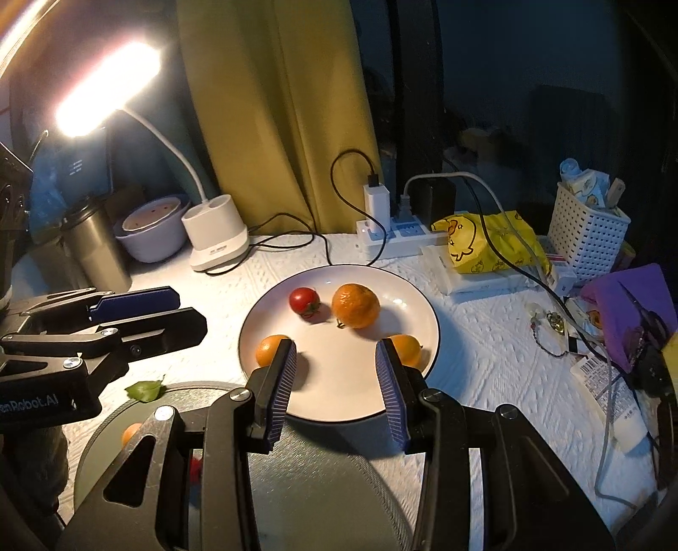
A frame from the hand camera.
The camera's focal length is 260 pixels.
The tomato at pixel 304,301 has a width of 3.1 cm.
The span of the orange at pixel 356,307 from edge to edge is 4.4 cm.
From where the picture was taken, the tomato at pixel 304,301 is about 25.3 cm away.
